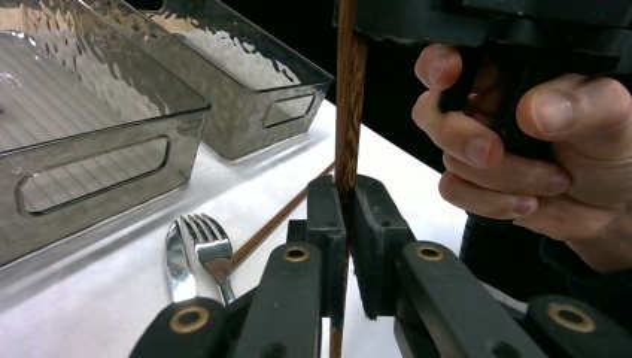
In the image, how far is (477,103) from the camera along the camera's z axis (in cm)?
15.0

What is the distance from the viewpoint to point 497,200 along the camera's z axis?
0.15 m

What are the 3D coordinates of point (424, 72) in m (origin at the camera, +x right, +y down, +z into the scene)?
(0.043, -0.042, 0.127)

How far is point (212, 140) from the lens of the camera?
30.8cm

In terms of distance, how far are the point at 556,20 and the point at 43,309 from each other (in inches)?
9.53

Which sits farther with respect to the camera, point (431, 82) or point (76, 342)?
point (76, 342)

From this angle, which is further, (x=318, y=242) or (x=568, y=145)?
(x=568, y=145)

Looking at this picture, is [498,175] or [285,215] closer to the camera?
[498,175]

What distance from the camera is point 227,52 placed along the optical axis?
1.470 feet

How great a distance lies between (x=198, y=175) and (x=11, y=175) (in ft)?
0.47

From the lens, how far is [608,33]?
0.252ft

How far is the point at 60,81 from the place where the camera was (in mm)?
296

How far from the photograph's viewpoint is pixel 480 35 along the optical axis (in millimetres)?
82

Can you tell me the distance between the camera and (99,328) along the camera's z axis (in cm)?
16.9

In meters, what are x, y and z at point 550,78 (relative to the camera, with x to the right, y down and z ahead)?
(0.082, -0.035, 0.112)

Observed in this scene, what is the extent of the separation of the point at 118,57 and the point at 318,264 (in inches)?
11.11

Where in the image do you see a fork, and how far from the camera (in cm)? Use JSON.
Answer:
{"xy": [210, 249], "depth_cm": 21.5}

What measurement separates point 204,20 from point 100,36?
210mm
